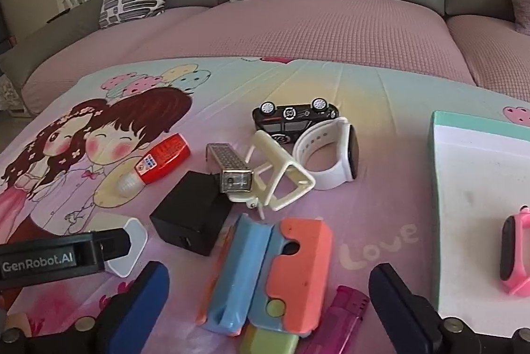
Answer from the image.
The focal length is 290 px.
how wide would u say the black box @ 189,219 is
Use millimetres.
45 mm
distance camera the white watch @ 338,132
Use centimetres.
21.1 cm
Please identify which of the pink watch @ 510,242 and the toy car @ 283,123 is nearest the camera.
the pink watch
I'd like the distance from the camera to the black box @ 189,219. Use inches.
7.1 in
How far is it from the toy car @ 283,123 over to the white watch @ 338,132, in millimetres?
48 mm
